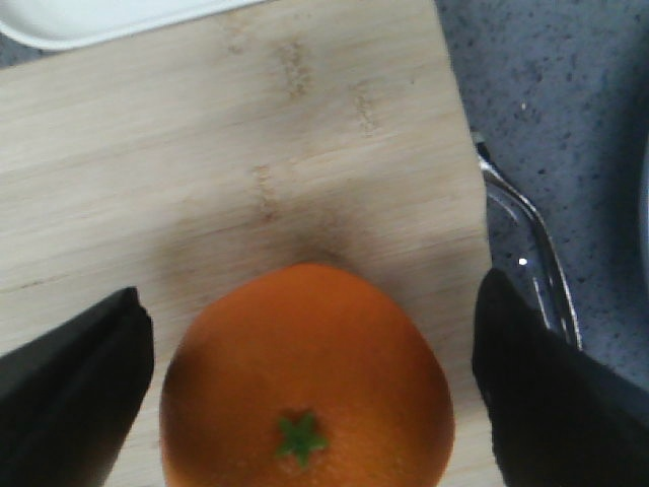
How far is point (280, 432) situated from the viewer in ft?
0.332

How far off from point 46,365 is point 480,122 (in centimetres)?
15.2

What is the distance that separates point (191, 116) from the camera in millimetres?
163

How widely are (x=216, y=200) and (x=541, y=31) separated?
12.9cm

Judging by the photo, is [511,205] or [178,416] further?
[511,205]

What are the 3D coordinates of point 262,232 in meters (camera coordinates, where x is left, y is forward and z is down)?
(0.021, 0.162, 0.004)

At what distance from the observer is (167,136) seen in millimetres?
162

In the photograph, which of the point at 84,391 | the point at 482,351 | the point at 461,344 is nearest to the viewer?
the point at 84,391

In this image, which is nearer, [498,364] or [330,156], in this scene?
[498,364]

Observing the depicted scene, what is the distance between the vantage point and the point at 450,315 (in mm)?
160

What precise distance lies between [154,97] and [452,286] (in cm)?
11.4

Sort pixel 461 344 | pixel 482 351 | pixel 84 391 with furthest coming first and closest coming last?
pixel 461 344
pixel 482 351
pixel 84 391

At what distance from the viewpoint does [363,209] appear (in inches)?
6.36

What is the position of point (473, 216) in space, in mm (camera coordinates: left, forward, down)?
(-48, 161, -1)

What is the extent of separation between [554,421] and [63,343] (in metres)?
0.077

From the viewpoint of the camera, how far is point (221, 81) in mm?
163

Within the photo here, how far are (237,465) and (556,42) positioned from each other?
16.9cm

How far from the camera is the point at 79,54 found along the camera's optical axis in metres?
0.163

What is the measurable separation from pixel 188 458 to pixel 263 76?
113 millimetres

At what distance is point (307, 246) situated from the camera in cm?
16.1

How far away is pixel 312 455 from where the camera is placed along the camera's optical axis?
0.100 meters

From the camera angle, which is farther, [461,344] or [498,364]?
[461,344]

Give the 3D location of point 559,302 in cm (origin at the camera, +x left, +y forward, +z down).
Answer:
(-8.0, 17.0, 2.8)
